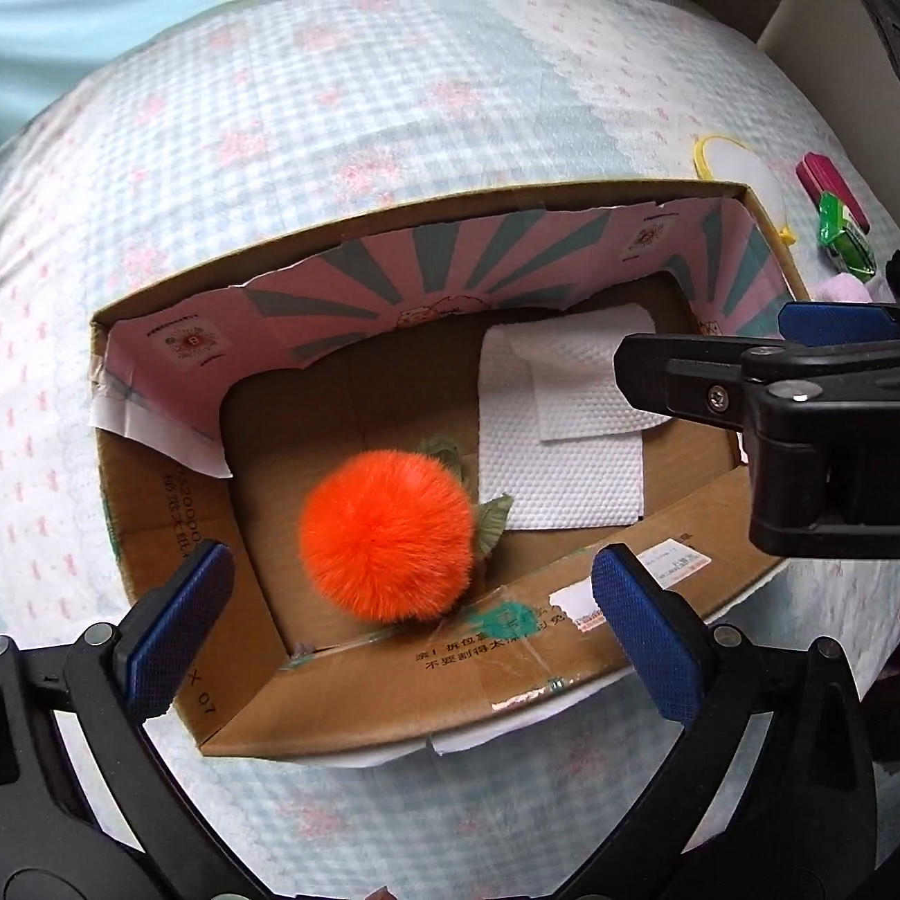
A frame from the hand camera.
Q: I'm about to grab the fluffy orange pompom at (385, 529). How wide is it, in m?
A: I'd say 0.069 m.
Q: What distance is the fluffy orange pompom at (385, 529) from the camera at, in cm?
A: I'd say 15.4 cm.
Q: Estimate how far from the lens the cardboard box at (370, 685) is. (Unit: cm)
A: Roughly 14.4 cm.
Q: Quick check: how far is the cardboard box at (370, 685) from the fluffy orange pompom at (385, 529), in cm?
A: It comes to 6.5 cm.
